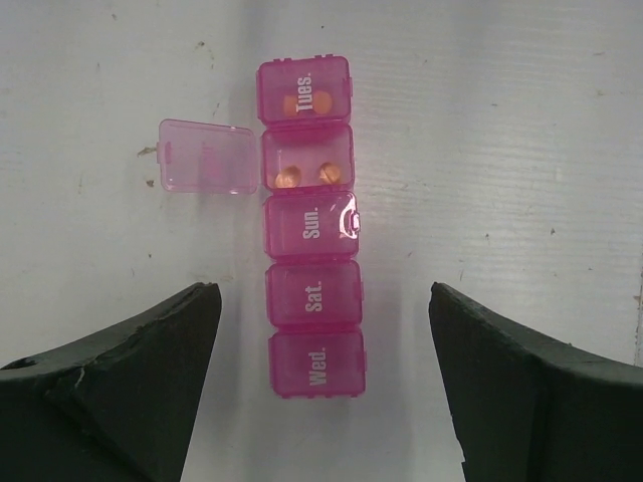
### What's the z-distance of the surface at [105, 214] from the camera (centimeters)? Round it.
around 19 centimeters

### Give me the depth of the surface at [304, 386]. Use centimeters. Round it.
around 16 centimeters

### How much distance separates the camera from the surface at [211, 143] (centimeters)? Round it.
around 16 centimeters

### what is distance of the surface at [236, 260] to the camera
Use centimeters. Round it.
around 19 centimeters

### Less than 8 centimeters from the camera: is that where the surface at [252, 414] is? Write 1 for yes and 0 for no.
0

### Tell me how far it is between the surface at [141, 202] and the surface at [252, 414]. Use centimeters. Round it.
around 12 centimeters

